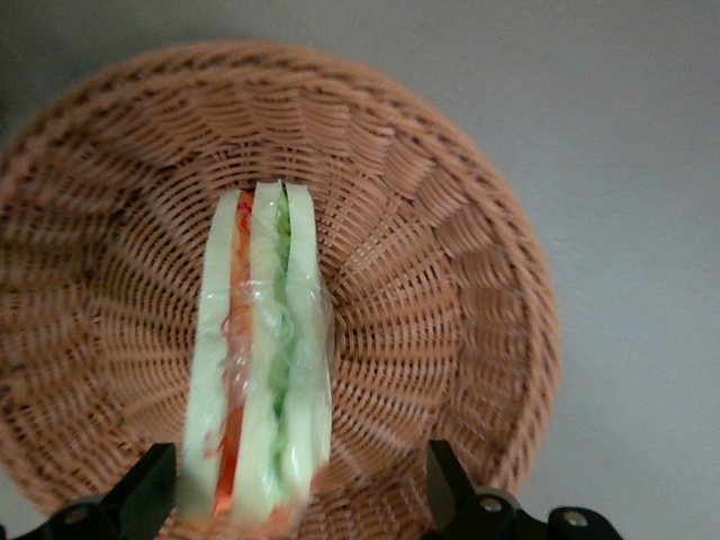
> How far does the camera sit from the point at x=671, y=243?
24.5 centimeters
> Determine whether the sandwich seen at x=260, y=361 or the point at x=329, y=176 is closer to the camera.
the sandwich seen at x=260, y=361
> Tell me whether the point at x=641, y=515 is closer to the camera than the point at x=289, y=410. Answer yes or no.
no
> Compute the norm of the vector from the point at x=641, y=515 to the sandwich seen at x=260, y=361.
27.4 centimeters
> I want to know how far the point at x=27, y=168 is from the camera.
19.0 centimeters
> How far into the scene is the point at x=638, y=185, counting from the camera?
24.0 centimeters
